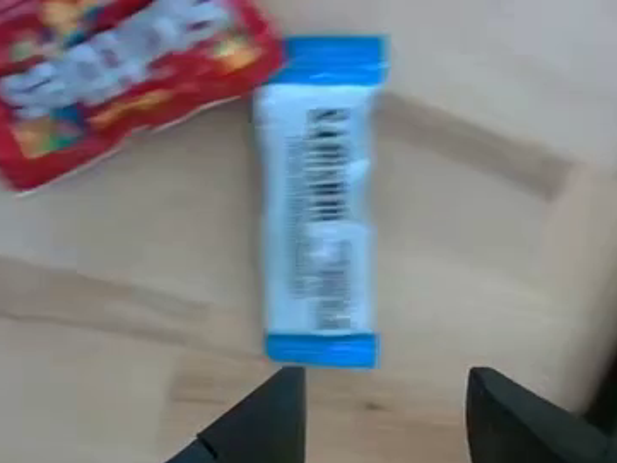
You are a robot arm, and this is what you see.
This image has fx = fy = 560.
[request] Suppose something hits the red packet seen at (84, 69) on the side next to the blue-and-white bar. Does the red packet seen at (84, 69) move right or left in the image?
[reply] left
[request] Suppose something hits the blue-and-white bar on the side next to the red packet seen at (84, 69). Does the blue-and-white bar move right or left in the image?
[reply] right
